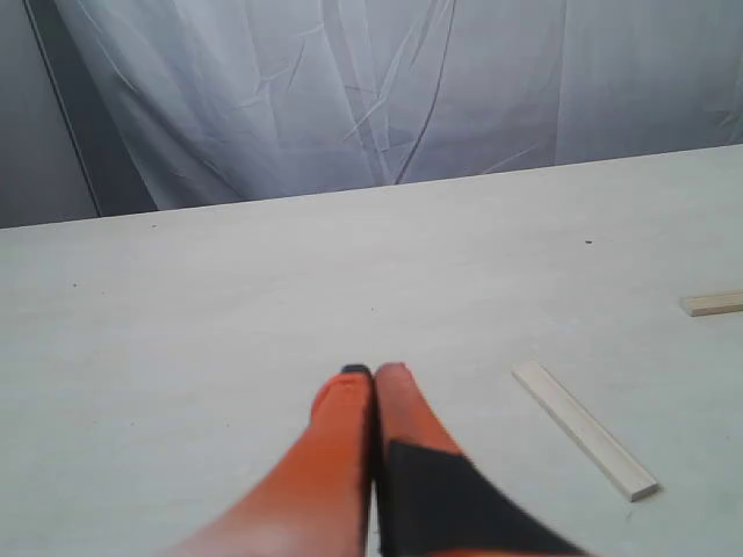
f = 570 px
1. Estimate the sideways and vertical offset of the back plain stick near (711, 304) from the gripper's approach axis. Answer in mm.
right: 254 mm, down: 116 mm
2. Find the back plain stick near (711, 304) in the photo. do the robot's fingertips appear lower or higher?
lower
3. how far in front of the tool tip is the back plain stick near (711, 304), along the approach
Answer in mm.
about 291 mm
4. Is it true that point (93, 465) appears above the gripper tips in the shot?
no
